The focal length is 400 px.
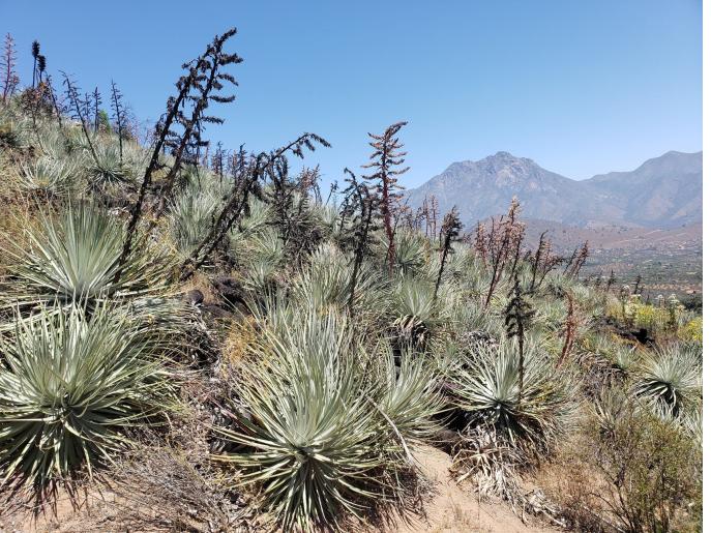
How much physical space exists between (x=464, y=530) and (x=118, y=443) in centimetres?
282

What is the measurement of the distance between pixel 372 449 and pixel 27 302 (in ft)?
9.98

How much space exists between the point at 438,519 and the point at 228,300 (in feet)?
11.2

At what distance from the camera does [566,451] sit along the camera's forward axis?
4556 mm

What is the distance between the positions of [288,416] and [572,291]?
476 inches

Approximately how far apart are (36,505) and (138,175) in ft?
27.9

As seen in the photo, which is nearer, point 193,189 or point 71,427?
point 71,427

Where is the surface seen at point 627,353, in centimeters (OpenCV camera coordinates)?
(573, 183, 849)

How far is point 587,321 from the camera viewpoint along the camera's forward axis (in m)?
9.64

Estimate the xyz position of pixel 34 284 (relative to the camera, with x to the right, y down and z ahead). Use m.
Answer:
(-2.88, 0.16, 3.51)

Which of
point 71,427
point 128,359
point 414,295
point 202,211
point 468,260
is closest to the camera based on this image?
point 71,427

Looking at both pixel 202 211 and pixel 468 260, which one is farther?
pixel 468 260

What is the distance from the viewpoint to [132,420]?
3.01 m

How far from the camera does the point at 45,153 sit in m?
8.83

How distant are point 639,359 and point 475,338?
516 centimetres

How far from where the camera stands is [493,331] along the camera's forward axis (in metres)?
6.17

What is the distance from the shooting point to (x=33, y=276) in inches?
137

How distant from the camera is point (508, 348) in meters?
5.11

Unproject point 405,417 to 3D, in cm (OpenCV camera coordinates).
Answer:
(45, 138, 364)

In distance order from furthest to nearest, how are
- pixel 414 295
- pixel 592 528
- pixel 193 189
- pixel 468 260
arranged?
pixel 468 260 → pixel 193 189 → pixel 414 295 → pixel 592 528

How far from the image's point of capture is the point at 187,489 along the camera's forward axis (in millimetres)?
2611

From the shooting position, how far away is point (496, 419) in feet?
15.3

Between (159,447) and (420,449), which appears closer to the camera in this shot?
(159,447)
